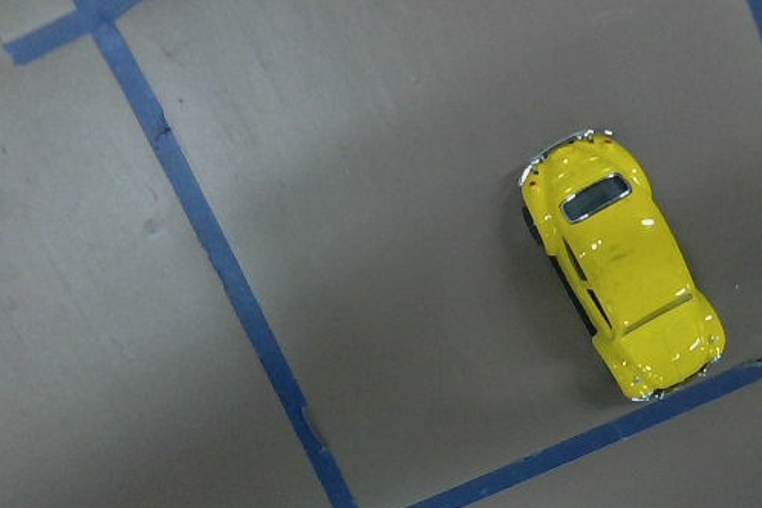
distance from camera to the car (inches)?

approx. 10.2 in

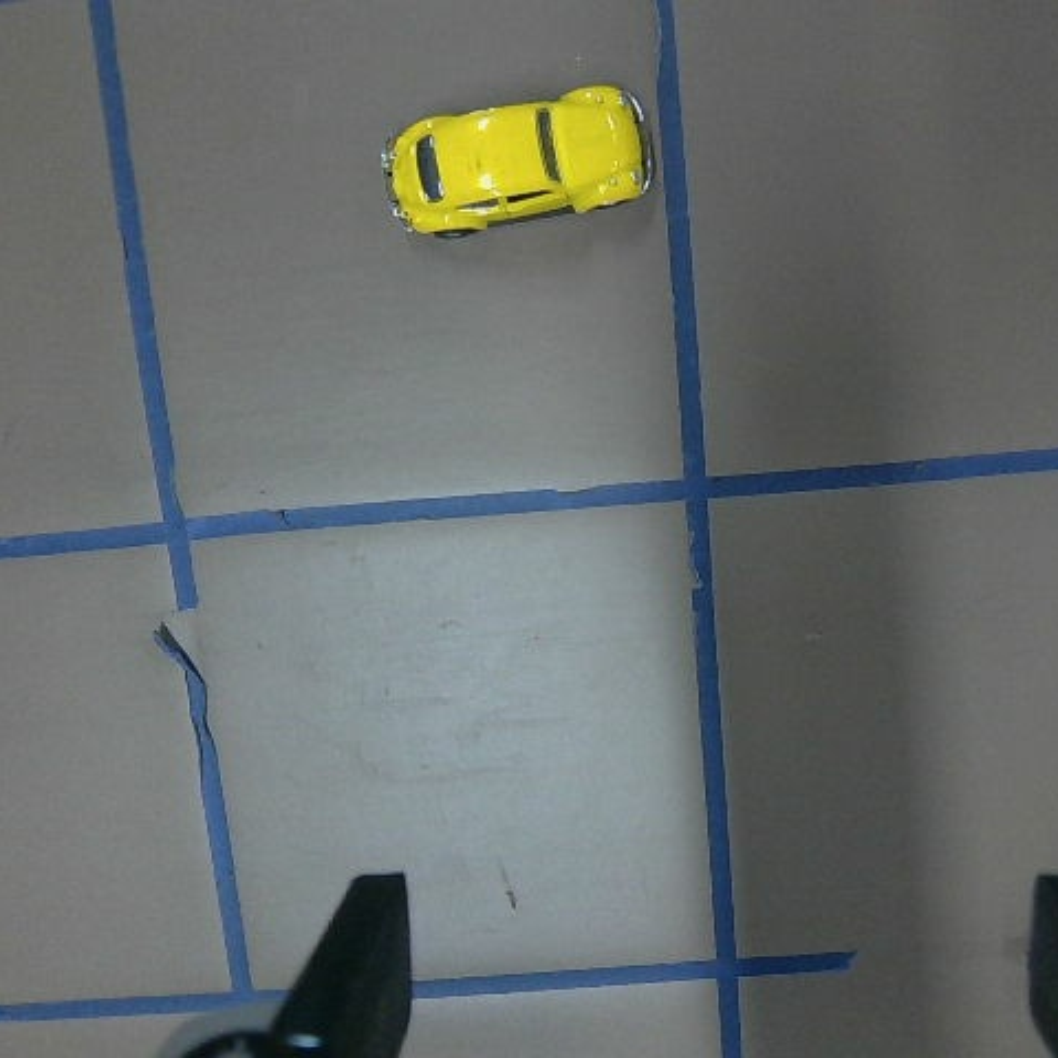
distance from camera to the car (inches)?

approx. 16.4 in

